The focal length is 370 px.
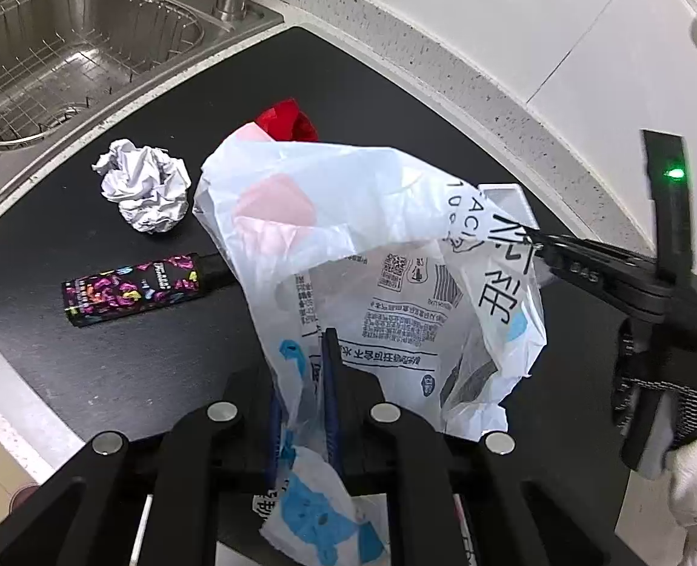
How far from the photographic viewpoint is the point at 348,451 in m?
0.073

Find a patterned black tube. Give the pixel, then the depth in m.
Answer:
(135,287), 0.174 m

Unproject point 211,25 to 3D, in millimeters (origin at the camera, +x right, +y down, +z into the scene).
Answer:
(-150, -296, 332)

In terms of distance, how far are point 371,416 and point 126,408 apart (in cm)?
15.8

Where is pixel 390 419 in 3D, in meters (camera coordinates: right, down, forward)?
(0.010, 0.030, 0.078)

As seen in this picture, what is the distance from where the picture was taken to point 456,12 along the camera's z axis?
0.338 metres

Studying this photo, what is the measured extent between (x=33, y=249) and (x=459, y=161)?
393 mm

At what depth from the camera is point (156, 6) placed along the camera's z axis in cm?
32.1

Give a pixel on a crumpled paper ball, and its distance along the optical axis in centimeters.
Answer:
[145, 190], 18.0 centimeters

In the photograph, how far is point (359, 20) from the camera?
15.14 inches

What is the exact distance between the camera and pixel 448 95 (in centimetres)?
41.8

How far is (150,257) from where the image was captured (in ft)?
0.676

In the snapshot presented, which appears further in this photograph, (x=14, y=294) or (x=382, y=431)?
(x=14, y=294)

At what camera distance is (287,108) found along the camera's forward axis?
22.8 cm

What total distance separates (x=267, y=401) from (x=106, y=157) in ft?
0.618

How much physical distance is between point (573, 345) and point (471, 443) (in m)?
0.336

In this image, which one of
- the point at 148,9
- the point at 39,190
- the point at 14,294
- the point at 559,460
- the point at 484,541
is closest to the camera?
the point at 484,541

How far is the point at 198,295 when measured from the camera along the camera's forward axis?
0.205 meters

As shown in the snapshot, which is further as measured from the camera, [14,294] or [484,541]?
[14,294]
